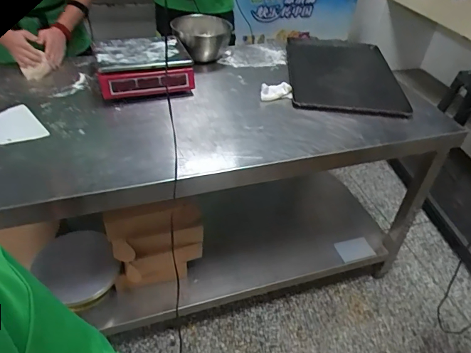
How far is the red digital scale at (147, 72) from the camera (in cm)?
137.8
